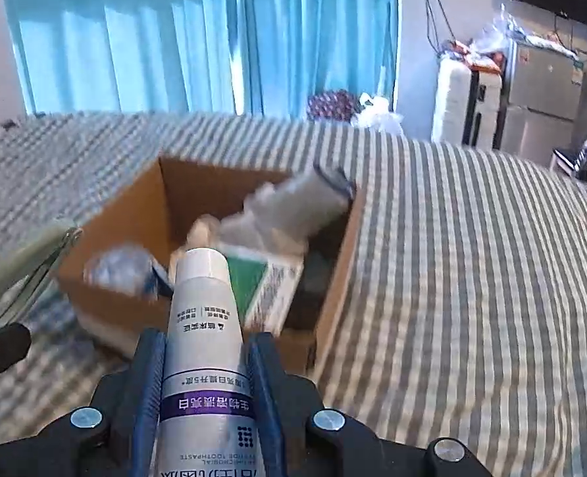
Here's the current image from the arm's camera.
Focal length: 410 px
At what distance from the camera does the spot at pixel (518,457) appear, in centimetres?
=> roughly 26.2cm
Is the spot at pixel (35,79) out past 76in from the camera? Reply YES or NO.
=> NO
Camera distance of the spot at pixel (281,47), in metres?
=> roughly 2.245m
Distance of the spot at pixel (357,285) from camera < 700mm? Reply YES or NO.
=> YES
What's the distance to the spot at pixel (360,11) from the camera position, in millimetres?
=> roughly 2070mm
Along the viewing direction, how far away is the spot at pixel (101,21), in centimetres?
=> roughly 107.3cm
